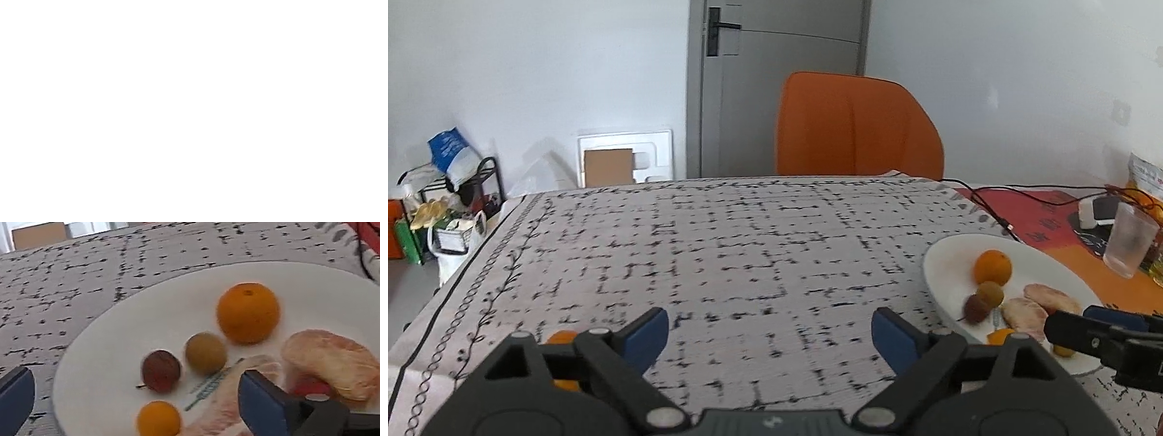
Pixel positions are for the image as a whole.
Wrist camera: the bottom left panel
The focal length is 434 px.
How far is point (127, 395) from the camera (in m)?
0.253
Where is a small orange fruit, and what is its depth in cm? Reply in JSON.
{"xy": [159, 424], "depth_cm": 20.9}
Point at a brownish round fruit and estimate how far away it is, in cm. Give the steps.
Location: (204, 353)
Opposite edges: (198, 333), (214, 374)
Span in the image = sqrt((214 - 198)**2 + (374 - 333)**2) = 44 px
True span ~ 2.6 cm
Distance from the camera = focal length * true span / span in the image = 434 * 2.6 / 44 = 25.6 cm
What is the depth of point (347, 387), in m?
0.190
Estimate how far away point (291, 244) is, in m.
0.414
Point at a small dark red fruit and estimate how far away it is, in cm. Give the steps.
Location: (160, 370)
Opposite edges: (152, 391), (168, 352)
Span in the image = sqrt((168 - 152)**2 + (391 - 352)**2) = 42 px
True span ~ 2.5 cm
Distance from the camera = focal length * true span / span in the image = 434 * 2.5 / 42 = 25.8 cm
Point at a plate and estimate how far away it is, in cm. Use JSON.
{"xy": [342, 288], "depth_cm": 25.9}
